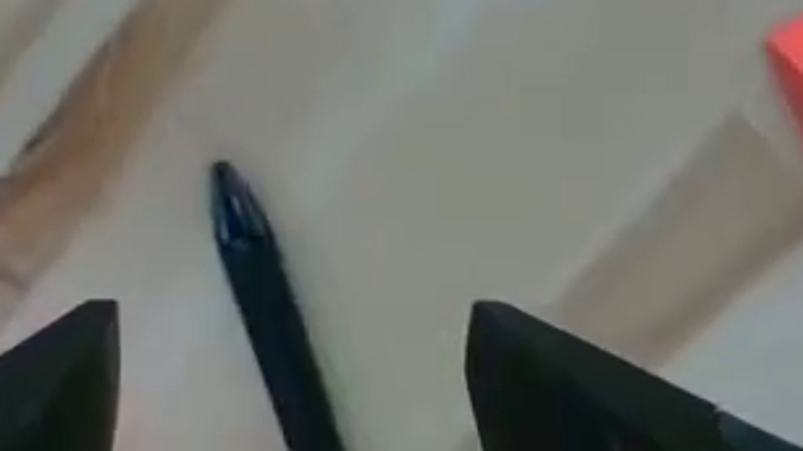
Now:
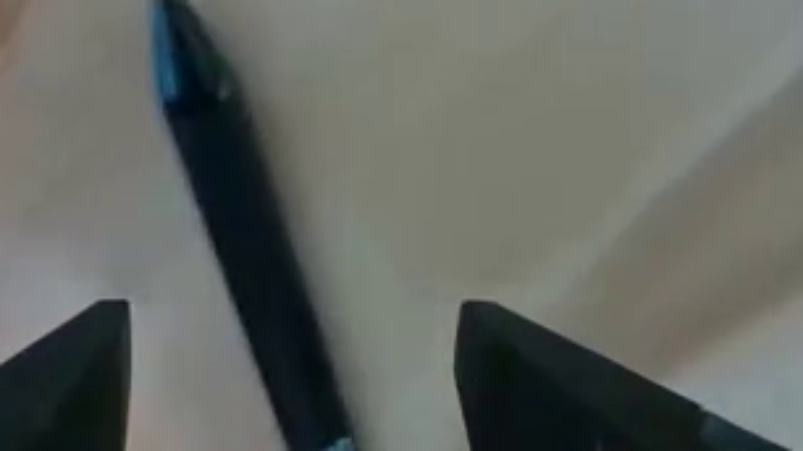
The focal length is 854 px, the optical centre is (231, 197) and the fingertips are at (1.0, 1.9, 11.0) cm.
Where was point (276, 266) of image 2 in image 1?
[299, 357]
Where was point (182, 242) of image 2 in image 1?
[230, 345]
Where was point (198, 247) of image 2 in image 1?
[242, 348]
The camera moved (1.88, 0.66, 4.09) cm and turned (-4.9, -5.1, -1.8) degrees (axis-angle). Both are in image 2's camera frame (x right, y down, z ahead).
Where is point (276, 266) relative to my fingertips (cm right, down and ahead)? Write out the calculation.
Same point in image 1: (299, 357)
Lens distortion: small
With the camera's turn undone = (299, 357) rotated by (4.9, 5.1, 1.8) degrees = (371, 287)
Shift in x = 371 - 276 = 95 px
Pixels from centre = 371 - 231 = 140 px
Depth = (focal length × move right - pixels from centre × move ahead) / shift = (854 × 1.88 - 140 × 4.09) / 95 = (1605.52 - 572.6) / 95 = 1032.92 / 95 = 10.9 cm
Right of the camera = (x - centre x) × depth / focal length = (276 - 231) × 10.9 / 854 = 0.6 cm
Down from the camera = (y - centre y) × depth / focal length = (266 - 197) × 10.9 / 854 = 0.9 cm
Offset = (right, down, depth) - fingertips = (0.6, 0.9, 10.9) - (1.0, 1.9, 11.0) = (-0.4, -1.0, -0.1) cm
Is that point where the fingertips would close? yes
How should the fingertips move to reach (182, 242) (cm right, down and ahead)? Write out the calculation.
Same point in image 1: (230, 345)
Lens distortion: small
With the camera's turn undone = (230, 345) rotated by (4.9, 5.1, 1.8) degrees = (302, 272)
Shift in x = 302 - 182 = 120 px
Pixels from centre = 302 - 231 = 71 px
Depth = (focal length × move right - pixels from centre × move ahead) / shift = (854 × 1.88 - 71 × 4.09) / 120 = (1605.52 - 290.39) / 120 = 1315.13 / 120 = 11.0 cm
Right of the camera = (x - centre x) × depth / focal length = (182 - 231) × 11.0 / 854 = -0.6 cm
Down from the camera = (y - centre y) × depth / focal length = (242 - 197) × 11.0 / 854 = 0.6 cm
Offset = (right, down, depth) - fingertips = (-0.6, 0.6, 11.0) - (1.0, 1.9, 11.0) = (-1.6, -1.3, 0.0) cm
Is that point where the fingertips would close? maybe
